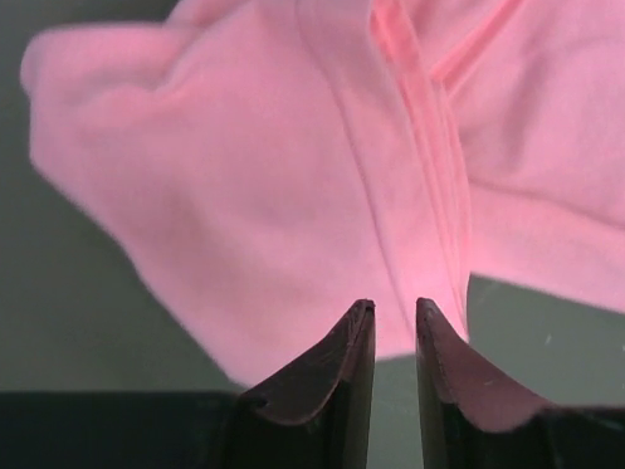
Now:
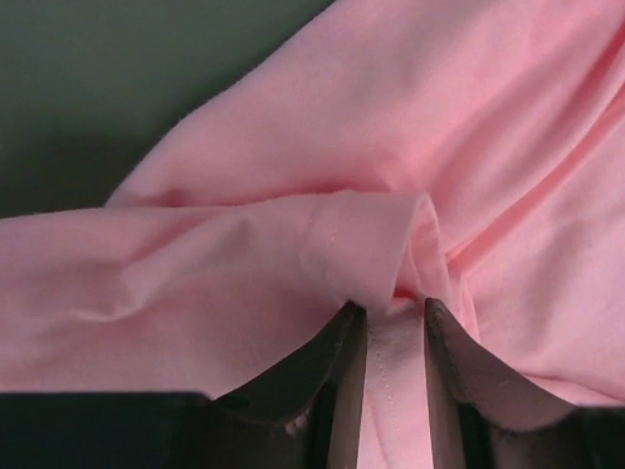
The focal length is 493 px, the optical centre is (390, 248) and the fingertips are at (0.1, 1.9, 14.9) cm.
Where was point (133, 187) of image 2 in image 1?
[179, 15]
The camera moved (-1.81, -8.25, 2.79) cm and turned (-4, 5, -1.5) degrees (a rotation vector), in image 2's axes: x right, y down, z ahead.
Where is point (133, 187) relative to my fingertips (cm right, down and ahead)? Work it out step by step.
In image 1: (179, 15)
Lens distortion: small
Without the rotation = (179, 15) rotated by (4, -5, 1.5) degrees = (124, -47)
Parallax in y = -47 − 187 = -234 px
Pixels from centre = -47 − 248 = -295 px
Depth = (focal length × move down − pixels from centre × move ahead) ÷ parallax = (493 × (-8.25) − (-295) × 2.79) ÷ (-234) = (-4067.25 − (-823.05)) ÷ (-234) = -3244.2 ÷ (-234) = 13.9 cm
Right of the camera = (x − centre x) × depth ÷ focal length = (133 − 390) × 13.9 ÷ 493 = -7.2 cm
Down from the camera = (y − centre y) × depth ÷ focal length = (187 − 248) × 13.9 ÷ 493 = -1.7 cm
Offset = (right, down, depth) − fingertips = (-7.2, -1.7, 13.9) − (0.1, 1.9, 14.9) = (-7.3, -3.6, -1.0) cm
Between the fingers? no
